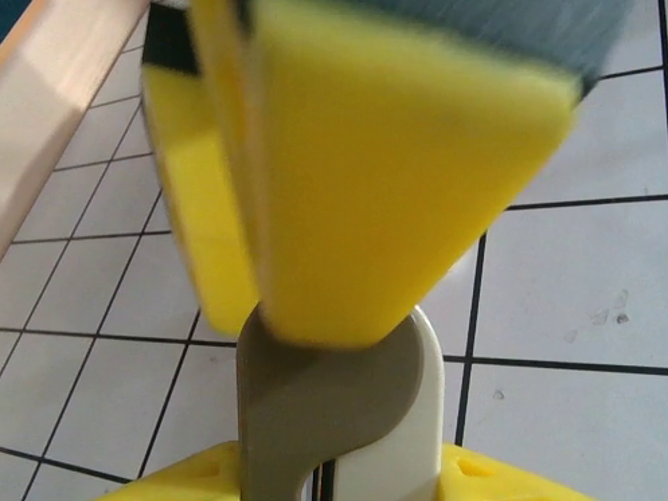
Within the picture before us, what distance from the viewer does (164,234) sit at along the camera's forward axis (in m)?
0.458

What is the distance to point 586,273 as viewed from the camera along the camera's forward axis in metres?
0.286

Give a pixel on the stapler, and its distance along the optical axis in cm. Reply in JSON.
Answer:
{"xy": [342, 427], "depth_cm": 7.0}

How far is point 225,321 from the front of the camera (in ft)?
0.361

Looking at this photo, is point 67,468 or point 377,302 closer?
point 377,302

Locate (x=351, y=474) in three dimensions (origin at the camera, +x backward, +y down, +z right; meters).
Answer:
(-0.069, 0.030, 0.002)

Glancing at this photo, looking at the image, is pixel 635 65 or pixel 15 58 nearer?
pixel 635 65

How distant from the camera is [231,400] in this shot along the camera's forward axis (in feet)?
1.100

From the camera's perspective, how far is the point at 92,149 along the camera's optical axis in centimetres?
59.8

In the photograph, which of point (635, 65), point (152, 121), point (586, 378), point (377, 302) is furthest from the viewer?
point (635, 65)

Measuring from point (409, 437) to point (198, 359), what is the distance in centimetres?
31.8

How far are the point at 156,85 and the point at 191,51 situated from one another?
0.011 metres

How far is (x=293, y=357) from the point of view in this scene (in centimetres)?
7.0

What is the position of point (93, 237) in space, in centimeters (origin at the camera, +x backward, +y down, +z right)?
(-50.3, -1.3, -23.0)

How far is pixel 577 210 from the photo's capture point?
0.309 meters

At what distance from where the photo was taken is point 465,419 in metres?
0.269

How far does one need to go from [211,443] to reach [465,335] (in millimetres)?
169

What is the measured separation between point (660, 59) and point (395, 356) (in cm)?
36.0
